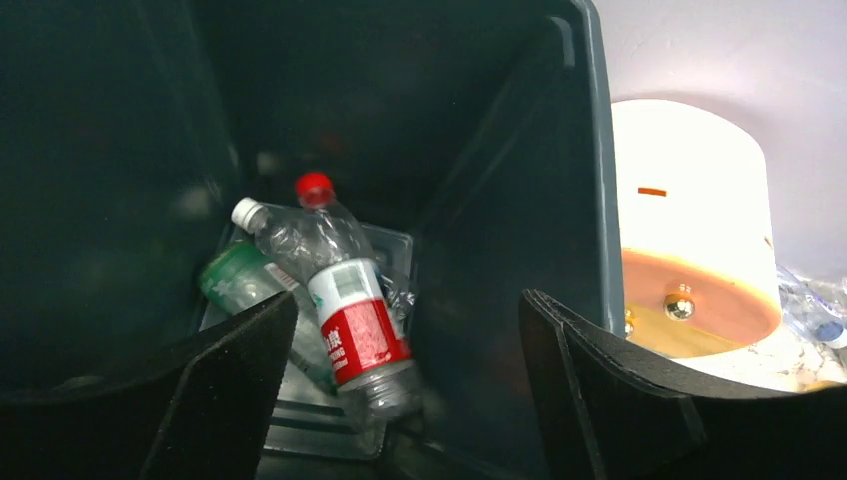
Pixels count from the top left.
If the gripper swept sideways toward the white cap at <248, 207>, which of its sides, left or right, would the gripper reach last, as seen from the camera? left
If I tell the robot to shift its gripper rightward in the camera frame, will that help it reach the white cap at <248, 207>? no
